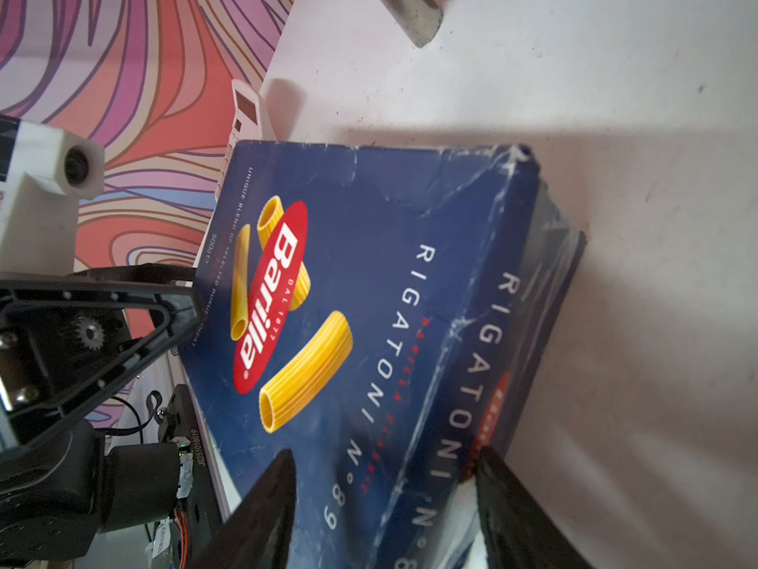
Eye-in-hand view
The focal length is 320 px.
For a straight-on approach to the rigatoni box near <371, 295>, shift the end effector 2 millimetres to the left and 39 millimetres up.
The forward offset of the rigatoni box near <371, 295> from the gripper's fingertips along the gripper's pointing direction is 27 millimetres.
